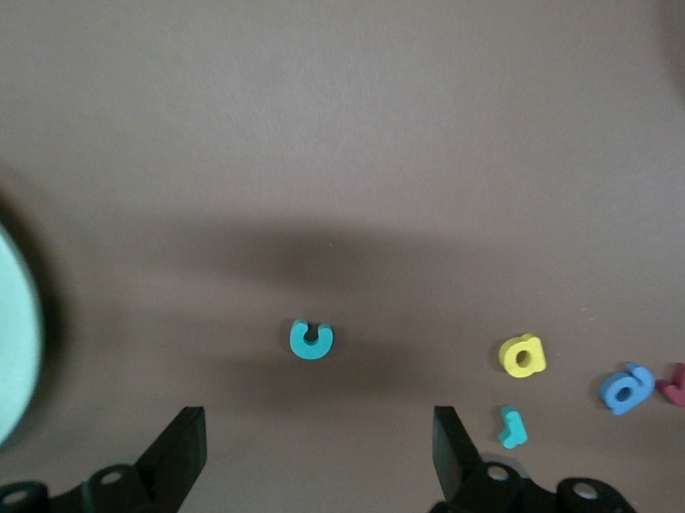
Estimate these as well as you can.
**Question:** How broad is the blue rounded letter?
**Answer:** 1.4 inches

**Question:** Checking: how far is the blue rounded letter from my camera right now?
**Answer:** 10.5 inches

